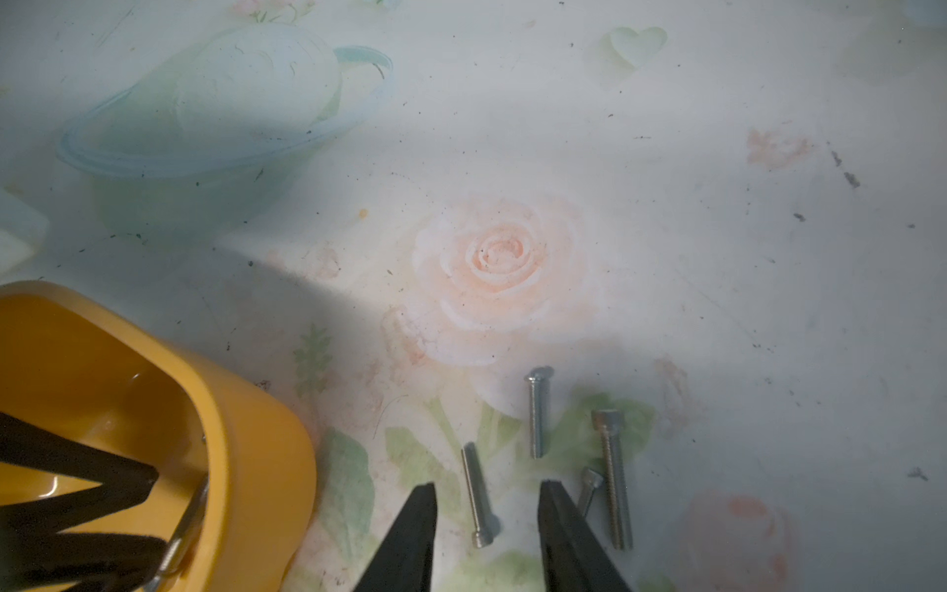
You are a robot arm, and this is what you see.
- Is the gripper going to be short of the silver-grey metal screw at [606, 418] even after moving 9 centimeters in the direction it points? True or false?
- False.
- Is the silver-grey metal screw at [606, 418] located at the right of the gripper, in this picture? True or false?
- True.
